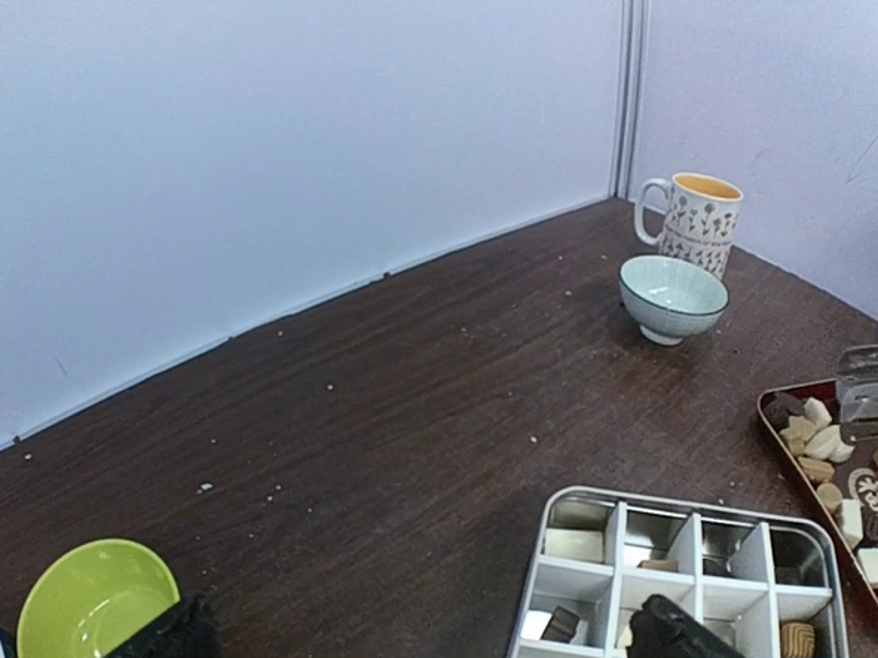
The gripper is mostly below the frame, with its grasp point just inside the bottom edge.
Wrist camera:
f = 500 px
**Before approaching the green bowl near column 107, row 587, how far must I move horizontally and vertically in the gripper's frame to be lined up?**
7.9 inches left, then 5.7 inches down

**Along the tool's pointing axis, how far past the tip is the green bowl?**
4.4 inches

